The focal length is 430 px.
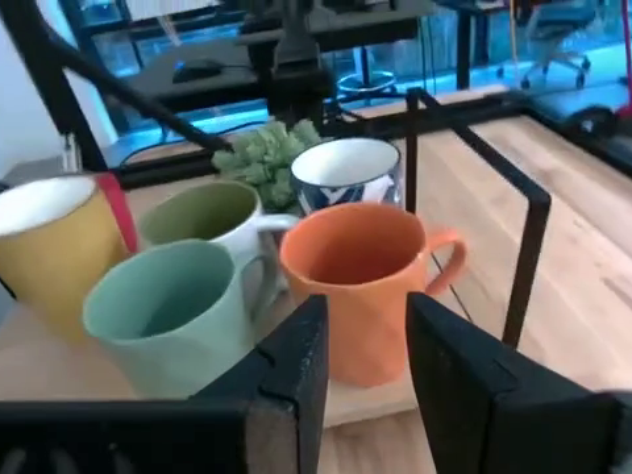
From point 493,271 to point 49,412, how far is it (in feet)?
1.408

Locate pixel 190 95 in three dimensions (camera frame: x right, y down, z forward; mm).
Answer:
(-288, -326, 987)

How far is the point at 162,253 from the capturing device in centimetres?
27.9

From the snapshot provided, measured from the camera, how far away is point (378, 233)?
0.933 ft

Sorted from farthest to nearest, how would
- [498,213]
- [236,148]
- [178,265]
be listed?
[498,213] → [236,148] → [178,265]

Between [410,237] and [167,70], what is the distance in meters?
1.070

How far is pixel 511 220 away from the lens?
48.0cm

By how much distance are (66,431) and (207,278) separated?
25.3cm

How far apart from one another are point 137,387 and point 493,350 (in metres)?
0.226

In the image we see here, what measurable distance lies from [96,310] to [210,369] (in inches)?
2.91

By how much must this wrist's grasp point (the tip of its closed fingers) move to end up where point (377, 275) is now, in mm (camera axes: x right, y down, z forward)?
(29, 9, 190)

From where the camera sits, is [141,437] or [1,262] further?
[1,262]

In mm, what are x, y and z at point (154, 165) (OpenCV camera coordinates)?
(-278, -124, 743)

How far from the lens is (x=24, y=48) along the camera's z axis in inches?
22.82

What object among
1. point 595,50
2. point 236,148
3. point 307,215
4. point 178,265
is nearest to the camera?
point 178,265

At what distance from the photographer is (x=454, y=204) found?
52.7cm

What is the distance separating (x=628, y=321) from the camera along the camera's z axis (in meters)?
0.342

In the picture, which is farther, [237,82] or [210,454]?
[237,82]

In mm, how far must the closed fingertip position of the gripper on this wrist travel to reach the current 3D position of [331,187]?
189

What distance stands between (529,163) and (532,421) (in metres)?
0.608

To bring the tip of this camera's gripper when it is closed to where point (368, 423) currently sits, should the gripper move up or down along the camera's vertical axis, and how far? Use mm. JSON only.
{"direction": "down", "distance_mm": 117}

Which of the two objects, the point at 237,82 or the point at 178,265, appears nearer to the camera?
the point at 178,265

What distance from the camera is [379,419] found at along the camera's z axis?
0.309 meters

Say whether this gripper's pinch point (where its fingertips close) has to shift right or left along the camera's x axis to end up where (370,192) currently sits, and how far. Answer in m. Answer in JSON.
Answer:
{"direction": "right", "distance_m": 0.024}

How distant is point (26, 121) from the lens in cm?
303.6

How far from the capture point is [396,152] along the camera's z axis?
319mm

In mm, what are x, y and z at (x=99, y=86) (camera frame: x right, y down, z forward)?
(-320, -223, 637)
